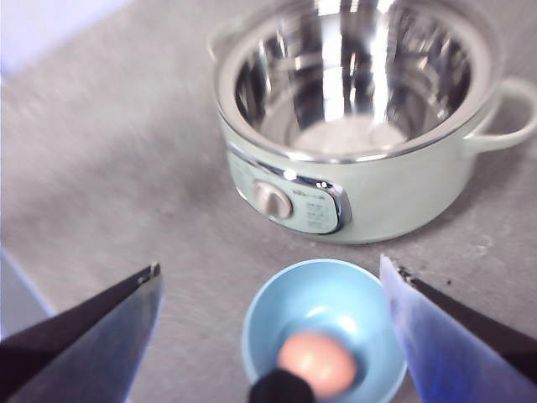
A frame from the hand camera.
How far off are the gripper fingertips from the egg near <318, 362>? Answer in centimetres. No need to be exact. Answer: 19 centimeters.
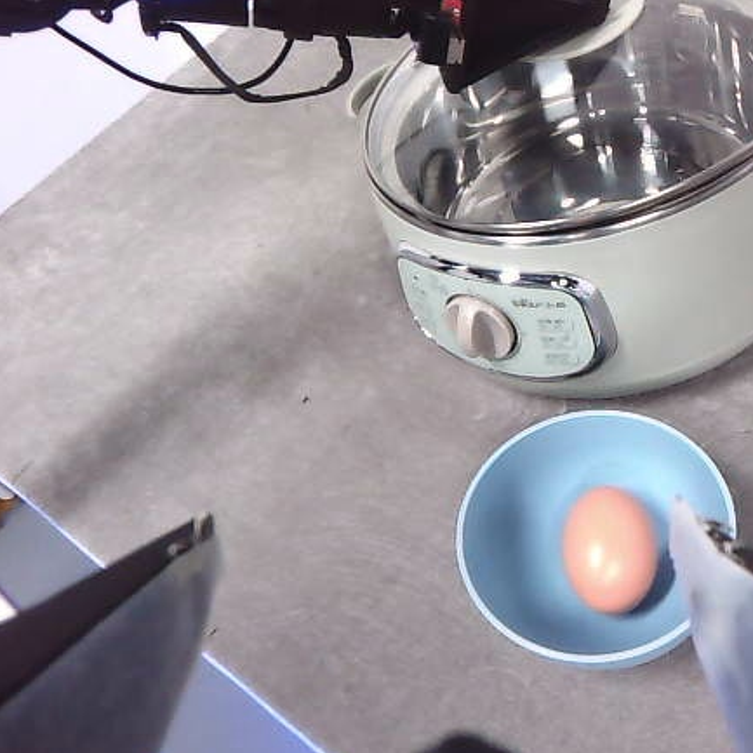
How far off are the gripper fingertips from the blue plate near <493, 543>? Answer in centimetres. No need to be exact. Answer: 24 centimeters.
